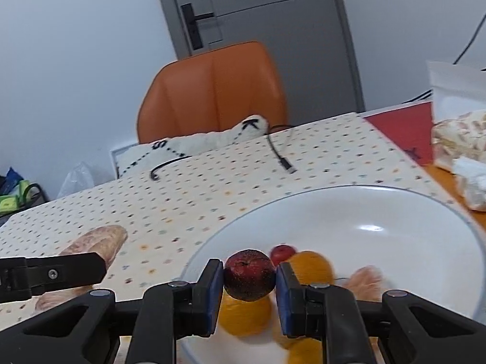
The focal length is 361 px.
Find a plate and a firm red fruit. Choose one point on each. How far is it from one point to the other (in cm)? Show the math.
Plate: pixel (410, 231), depth ≈ 25.0 cm
Firm red fruit: pixel (249, 275), depth ≈ 12.9 cm
Difference in the image plane ≈ 12.0 cm
Depth difference = 25.0 − 12.9 = 12.1 cm
Total distance = √(difference in the image plane² + depth difference²) = √(12.0² + 12.1²) = 17.0 cm
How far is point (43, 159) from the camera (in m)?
1.784
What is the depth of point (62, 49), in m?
1.580
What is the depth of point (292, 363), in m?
0.176
